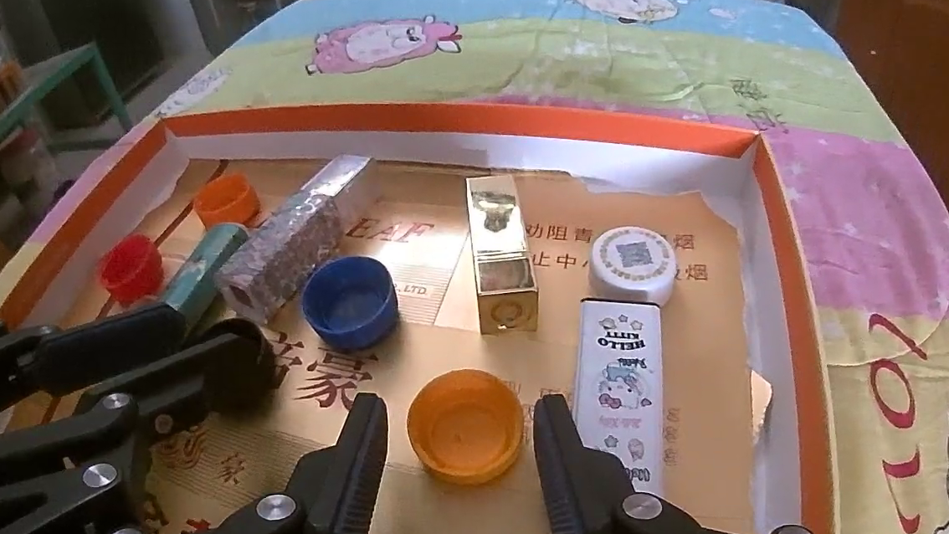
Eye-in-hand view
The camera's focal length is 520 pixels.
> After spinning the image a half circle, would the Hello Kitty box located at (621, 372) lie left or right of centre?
left
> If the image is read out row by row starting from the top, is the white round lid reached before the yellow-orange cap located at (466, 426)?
yes
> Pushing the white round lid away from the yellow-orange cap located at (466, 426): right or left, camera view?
right
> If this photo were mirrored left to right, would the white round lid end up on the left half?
yes
